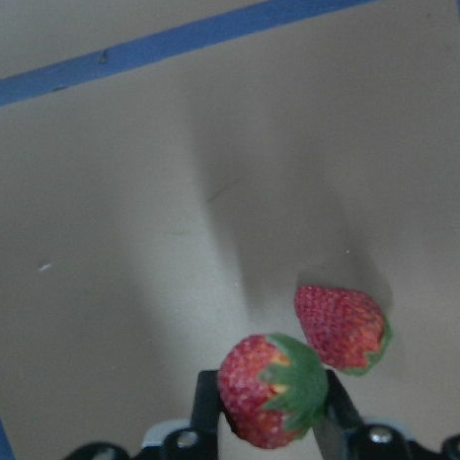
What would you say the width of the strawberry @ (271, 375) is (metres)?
0.032m

